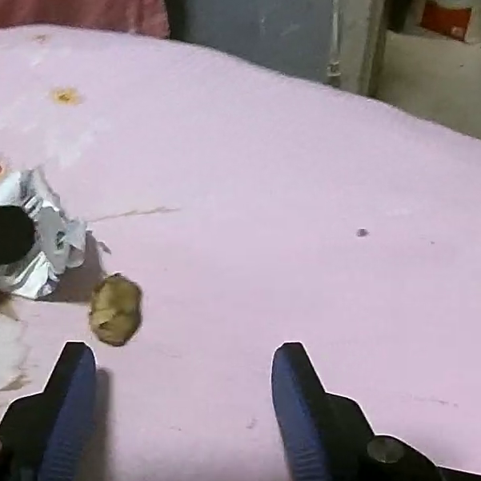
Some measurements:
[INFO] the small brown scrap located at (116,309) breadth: 15 millimetres.
